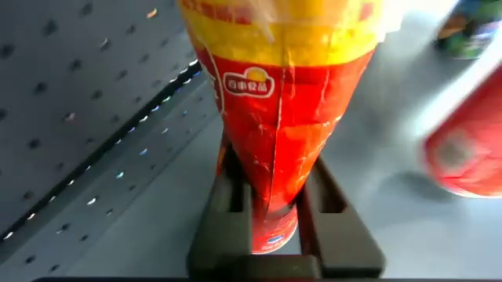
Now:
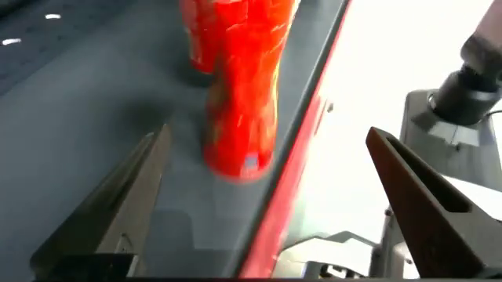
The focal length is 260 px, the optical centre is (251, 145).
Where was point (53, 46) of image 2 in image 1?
[192, 133]
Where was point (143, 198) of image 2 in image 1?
on the gripper
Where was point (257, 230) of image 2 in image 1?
out of view
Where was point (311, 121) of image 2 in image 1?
out of view
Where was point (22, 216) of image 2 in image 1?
out of view
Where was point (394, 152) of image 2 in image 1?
on the gripper
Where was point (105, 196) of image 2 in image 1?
on the gripper
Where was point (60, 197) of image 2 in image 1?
out of view
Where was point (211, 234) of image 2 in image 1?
out of view
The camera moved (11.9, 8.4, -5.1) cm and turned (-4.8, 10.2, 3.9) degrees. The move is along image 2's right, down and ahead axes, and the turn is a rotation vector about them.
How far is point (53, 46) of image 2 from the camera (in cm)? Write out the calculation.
In image 1: (192, 133)
Lens distortion: small
Corrected for the turn = (192, 133) rotated by (4.8, -10.2, -3.9) degrees = (139, 116)
Parallax in x = 139 − 53 = 86 px
Pixels from centre = 139 − 251 = -112 px
Depth = (focal length × move right − pixels from centre × move ahead) ÷ parallax = (260 × 11.9 − (-112) × (-5.1)) ÷ 86 = (3094 − 571.2) ÷ 86 = 2522.8 ÷ 86 = 29.3 cm
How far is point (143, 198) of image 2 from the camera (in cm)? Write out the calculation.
In image 1: it moves with the camera, so can't triangulate
Depth ≈ 9.5 cm
